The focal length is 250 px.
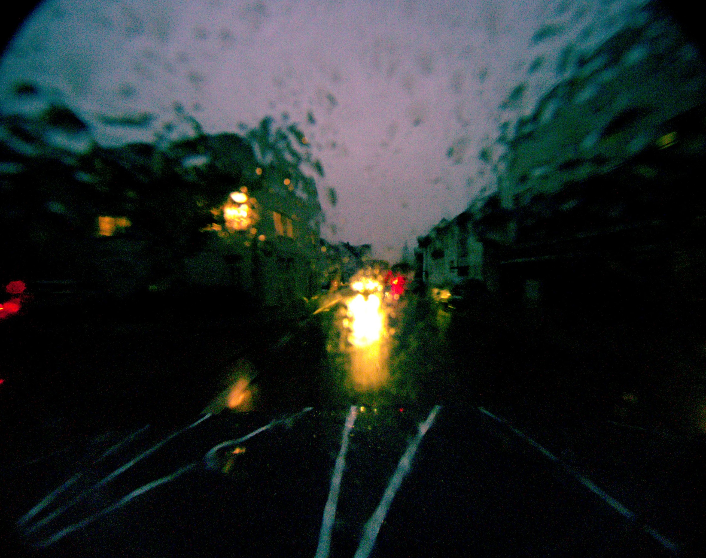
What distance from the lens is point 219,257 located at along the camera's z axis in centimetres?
1371

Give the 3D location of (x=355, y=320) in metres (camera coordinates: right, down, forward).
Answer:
(0.03, 1.54, 9.79)

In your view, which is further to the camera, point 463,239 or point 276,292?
point 463,239

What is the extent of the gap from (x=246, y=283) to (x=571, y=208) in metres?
14.0

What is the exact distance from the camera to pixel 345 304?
17.1 m

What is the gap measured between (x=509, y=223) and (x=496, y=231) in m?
1.25

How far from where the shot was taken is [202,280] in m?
12.9

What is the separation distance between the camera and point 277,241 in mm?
13461

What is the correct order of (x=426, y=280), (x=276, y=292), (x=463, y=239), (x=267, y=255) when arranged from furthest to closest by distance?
(x=426, y=280), (x=463, y=239), (x=276, y=292), (x=267, y=255)

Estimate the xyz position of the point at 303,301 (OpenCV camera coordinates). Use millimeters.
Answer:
(-3554, 1356, 17188)

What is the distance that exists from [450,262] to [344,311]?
18522mm

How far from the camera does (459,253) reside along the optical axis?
2409 cm

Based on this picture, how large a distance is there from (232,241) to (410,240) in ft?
87.0

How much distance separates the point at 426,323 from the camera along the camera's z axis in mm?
9024

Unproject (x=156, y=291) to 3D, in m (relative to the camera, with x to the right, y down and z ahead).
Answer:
(-9.33, 0.48, 11.68)

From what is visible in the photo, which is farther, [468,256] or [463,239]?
[463,239]

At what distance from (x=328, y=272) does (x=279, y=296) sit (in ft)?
144

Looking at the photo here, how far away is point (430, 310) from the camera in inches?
496

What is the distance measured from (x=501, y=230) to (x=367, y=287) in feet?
56.1

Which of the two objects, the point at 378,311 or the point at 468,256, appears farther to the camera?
the point at 468,256

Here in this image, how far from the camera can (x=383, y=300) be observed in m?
18.4

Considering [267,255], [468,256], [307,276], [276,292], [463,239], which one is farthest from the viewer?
[463,239]

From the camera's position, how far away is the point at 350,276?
76.3 meters
